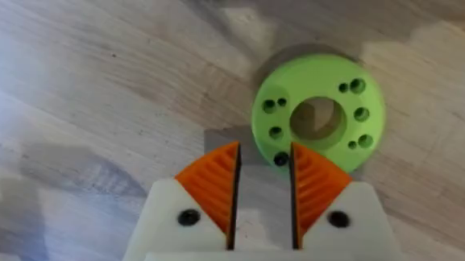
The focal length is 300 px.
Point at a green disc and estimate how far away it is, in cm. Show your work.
Pixel: (324, 76)
Opposite edges: (252, 111), (384, 114)
Size in the image = √((384 - 252)² + (114 - 111)²) = 132 px
Actual size ≈ 8.7 cm
Distance from the camera = focal length · actual size / size in the image = 300 · 8.7 / 132 = 19.8 cm
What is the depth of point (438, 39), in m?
0.192
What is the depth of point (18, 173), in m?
0.246
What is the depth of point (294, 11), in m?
0.190
